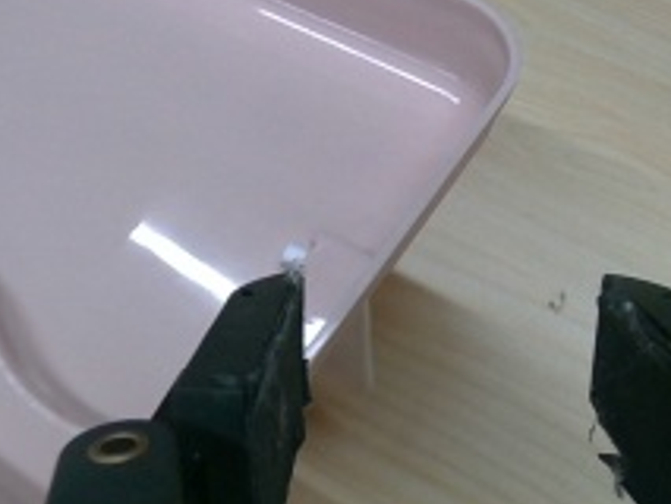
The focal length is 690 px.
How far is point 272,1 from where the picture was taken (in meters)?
0.216

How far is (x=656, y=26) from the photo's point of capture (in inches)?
11.38

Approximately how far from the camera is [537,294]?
0.244 metres

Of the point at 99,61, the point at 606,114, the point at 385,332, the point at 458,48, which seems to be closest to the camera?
the point at 458,48

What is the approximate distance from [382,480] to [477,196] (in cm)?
11.3

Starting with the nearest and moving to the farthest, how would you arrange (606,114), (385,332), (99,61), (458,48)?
(458,48) → (99,61) → (385,332) → (606,114)

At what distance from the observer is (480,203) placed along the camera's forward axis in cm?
26.4

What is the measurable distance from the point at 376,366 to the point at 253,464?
17.2 cm

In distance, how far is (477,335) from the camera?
0.241 m

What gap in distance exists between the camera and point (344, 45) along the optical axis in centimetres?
21.2

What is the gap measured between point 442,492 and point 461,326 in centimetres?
5.8

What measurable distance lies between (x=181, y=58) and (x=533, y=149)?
139 mm

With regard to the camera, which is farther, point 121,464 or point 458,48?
point 458,48

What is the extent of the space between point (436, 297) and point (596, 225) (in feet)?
0.222

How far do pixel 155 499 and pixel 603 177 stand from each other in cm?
23.8

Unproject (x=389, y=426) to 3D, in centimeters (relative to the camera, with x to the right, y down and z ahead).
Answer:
(1.9, 6.0, 23.3)

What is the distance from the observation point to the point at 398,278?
0.838 feet

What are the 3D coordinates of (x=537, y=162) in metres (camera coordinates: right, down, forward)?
(0.081, -0.036, 0.269)

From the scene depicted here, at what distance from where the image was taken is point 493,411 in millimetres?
229

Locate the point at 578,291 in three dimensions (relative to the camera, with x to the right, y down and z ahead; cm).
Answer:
(8.9, 1.4, 24.3)

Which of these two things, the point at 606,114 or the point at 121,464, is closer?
the point at 121,464

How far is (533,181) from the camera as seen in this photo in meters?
0.265

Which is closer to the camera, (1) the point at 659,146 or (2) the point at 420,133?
(2) the point at 420,133
